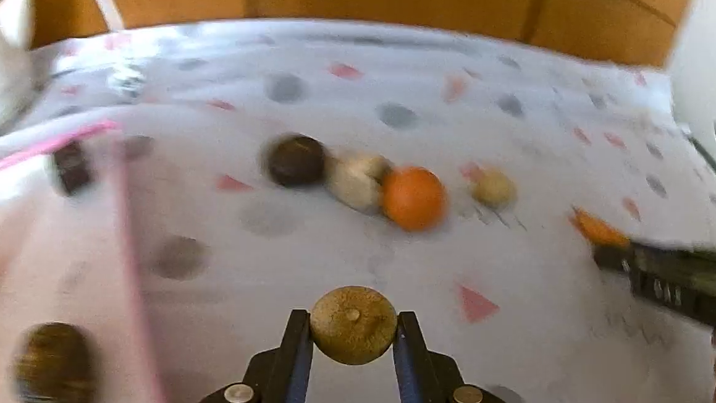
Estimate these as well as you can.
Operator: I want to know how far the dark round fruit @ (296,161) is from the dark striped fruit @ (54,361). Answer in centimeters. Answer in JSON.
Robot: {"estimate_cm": 17.9}
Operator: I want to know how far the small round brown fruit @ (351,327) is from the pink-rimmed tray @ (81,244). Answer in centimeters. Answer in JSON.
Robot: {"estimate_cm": 17.9}
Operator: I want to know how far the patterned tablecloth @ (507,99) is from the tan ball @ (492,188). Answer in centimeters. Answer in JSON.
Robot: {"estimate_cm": 16.1}
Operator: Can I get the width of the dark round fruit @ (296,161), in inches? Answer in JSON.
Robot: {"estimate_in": 1.6}
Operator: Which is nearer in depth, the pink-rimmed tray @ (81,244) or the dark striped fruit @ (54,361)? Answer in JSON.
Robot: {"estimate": "dark striped fruit"}
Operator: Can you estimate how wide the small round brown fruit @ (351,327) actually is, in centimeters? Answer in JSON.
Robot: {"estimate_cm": 2.6}
